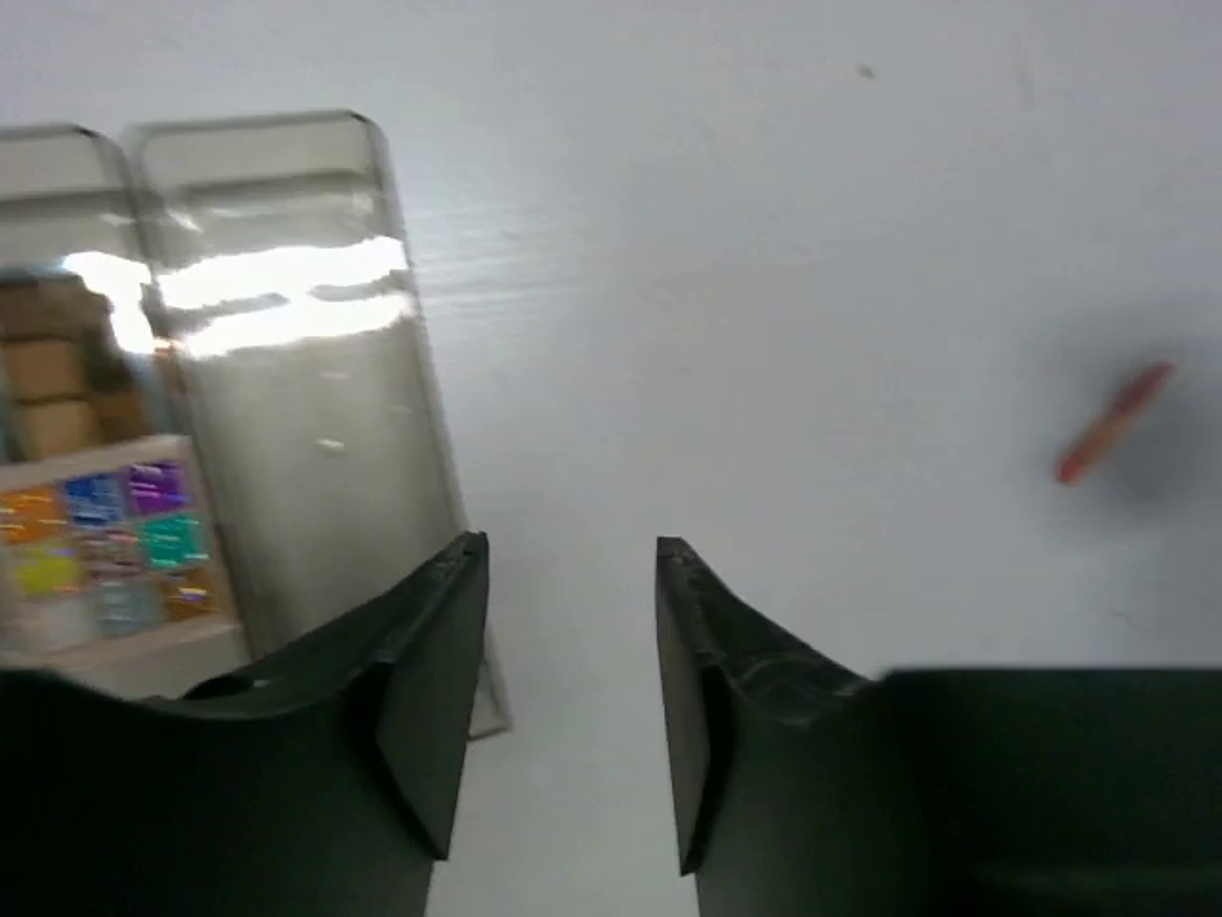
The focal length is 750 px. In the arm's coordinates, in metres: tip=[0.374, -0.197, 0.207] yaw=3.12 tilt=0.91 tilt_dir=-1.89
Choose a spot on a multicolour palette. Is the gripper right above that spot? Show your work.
Multicolour palette: pixel (104, 545)
Where the gripper would land: (430, 492)
Offset right in the image ≈ -0.115 m
Offset up in the image ≈ -0.013 m
Image right, in the arm's axes = (cos(yaw), sin(yaw)) = (cos(3.12), sin(3.12)) = (-1.000, 0.022)
Image up, in the arm's axes = (-sin(yaw), cos(yaw)) = (-0.022, -1.000)
Move = offset right × image right + offset up × image up = -0.115 × (-1.000, 0.022) + (-0.013) × (-0.022, -1.000) = (0.115, 0.010) m
New position = tip + move = (0.374, -0.197) + (0.115, 0.010) = (0.489, -0.187) m
Length of the move = √(0.115² + 0.010²) = 0.115 m
Lined up (within 0.02 m)? 0.115 ≥ 0.02, so no
